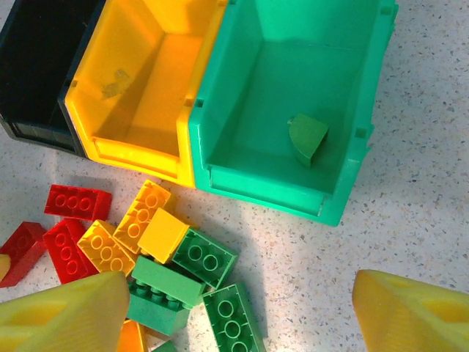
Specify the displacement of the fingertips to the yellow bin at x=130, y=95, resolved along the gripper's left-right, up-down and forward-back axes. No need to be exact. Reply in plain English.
From the current fingertip position, the yellow bin is reached by moving 11 centimetres left, 2 centimetres up and 24 centimetres forward.
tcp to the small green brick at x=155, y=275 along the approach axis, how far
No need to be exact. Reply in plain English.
Looking down the gripper's axis, the fingertips are behind the small green brick at x=155, y=275 by 11 centimetres.
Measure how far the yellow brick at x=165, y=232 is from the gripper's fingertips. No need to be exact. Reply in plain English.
The yellow brick at x=165, y=232 sits 17 centimetres from the gripper's fingertips.
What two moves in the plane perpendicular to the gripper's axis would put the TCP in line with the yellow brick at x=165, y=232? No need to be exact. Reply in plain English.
Aligning the claw with the yellow brick at x=165, y=232 in the end effector's frame takes 6 centimetres left and 8 centimetres down.
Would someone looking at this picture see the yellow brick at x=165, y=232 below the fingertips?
No.
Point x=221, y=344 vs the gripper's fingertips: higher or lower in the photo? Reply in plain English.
In the photo, point x=221, y=344 appears lower than the gripper's fingertips.
